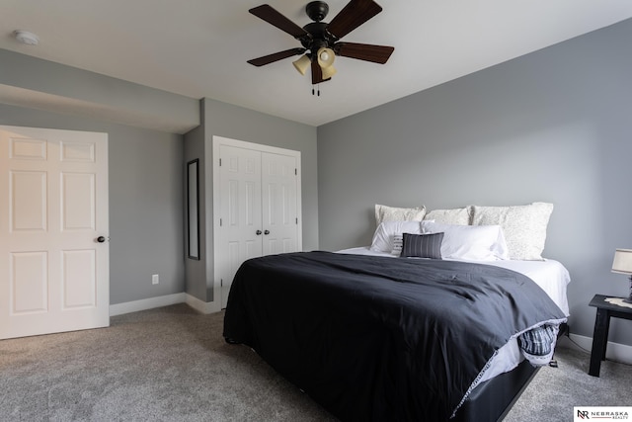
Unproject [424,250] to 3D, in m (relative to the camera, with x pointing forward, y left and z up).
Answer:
(2.68, -0.95, -0.35)

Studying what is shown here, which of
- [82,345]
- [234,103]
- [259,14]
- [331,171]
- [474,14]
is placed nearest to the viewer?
[259,14]

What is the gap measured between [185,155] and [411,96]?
9.90 ft

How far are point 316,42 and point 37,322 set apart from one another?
11.8 ft

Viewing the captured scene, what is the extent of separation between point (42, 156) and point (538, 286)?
434 cm

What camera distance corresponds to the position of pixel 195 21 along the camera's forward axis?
2.27m

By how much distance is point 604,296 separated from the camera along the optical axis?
7.54ft

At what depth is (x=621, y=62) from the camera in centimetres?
234

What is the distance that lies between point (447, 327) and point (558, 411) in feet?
3.89

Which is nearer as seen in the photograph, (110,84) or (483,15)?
(483,15)

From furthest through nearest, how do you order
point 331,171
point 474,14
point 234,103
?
point 331,171, point 234,103, point 474,14

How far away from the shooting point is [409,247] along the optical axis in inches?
109

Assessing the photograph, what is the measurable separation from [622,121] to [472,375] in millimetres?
2485

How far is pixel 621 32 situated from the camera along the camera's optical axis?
2328mm

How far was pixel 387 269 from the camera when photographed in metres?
2.01

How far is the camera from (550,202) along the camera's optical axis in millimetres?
2645

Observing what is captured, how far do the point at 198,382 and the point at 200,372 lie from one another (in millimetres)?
148

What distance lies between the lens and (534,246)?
2.53 m

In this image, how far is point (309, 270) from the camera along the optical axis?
2.09 m

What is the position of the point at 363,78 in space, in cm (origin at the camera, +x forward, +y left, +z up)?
(321, -51, 140)

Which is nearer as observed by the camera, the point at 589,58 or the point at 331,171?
the point at 589,58

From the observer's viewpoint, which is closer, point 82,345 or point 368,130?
point 82,345

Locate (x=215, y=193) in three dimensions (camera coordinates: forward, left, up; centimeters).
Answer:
(372, 123, 22)
